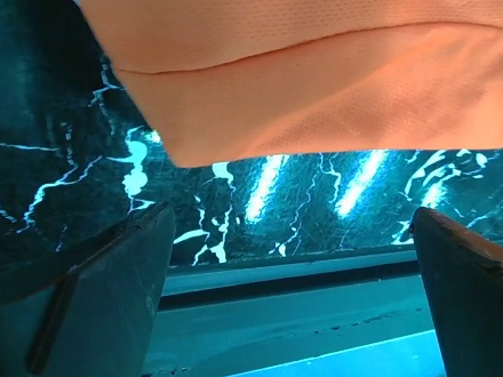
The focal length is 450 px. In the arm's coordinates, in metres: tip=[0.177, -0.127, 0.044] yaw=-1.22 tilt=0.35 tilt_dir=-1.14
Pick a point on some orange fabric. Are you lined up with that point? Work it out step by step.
Orange fabric: pixel (271, 13)
Spot straight below the gripper: (263, 138)
Offset right in the picture ≈ -0.002 m
Offset up in the picture ≈ 0.070 m
Picture right, in the arm's axes = (cos(yaw), sin(yaw)) = (cos(-1.22), sin(-1.22)) = (0.344, -0.939)
Picture up, in the arm's axes = (-sin(yaw), cos(yaw)) = (0.939, 0.344)
Move = offset right × picture right + offset up × picture up = -0.002 × (0.344, -0.939) + 0.070 × (0.939, 0.344) = (0.065, 0.026) m
Goal = tip + move = (0.177, -0.127) + (0.065, 0.026) = (0.242, -0.101) m
Distance to move = √(0.065² + 0.026²) = 0.070 m
Lined up (within 0.02 m)? 0.070 ≥ 0.02, so no
